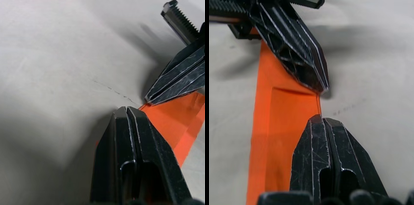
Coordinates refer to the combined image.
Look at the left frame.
The real-world distance between the surface at (48, 145) and the orange sheet @ (183, 122) is approximately 8.9 centimetres.
The orange sheet @ (183, 122) has a depth from the camera of 11.5 centimetres.
The distance from the camera to the surface at (48, 145) is 8.4 centimetres.
